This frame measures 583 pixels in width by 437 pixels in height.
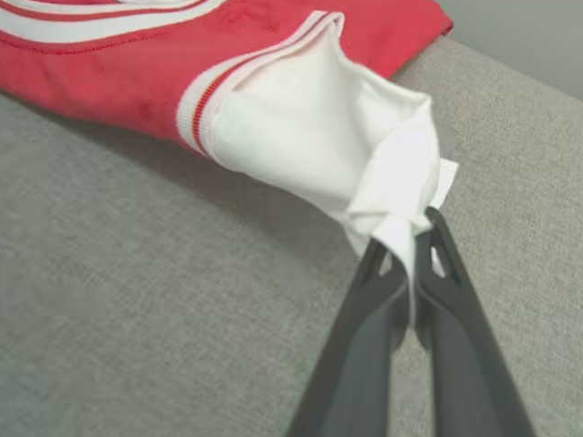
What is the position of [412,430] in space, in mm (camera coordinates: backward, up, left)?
(-168, -79, -45)

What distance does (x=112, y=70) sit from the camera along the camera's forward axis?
206mm

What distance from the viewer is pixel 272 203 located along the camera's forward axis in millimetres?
213

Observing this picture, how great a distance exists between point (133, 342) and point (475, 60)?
0.259 meters

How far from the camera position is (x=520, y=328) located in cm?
18.7

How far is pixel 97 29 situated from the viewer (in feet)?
0.718

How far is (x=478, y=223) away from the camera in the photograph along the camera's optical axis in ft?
0.692

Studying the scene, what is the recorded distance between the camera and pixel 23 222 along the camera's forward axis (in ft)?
0.685

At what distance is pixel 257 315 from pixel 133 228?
6.5 centimetres

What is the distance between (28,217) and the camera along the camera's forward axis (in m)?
0.210

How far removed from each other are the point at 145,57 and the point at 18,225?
85 mm

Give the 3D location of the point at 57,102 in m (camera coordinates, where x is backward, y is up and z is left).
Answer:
(-0.225, 0.053, 0.104)

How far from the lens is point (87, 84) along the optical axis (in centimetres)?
21.3

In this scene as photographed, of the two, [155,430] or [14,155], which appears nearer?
[155,430]

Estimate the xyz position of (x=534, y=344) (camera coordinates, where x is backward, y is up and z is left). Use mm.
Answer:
(-183, -57, -105)

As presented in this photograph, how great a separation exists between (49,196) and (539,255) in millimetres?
225

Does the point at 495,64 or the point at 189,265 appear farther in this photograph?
the point at 495,64

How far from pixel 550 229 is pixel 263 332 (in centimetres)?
15.0

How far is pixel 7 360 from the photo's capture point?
0.184 metres

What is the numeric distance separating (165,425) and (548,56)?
442mm
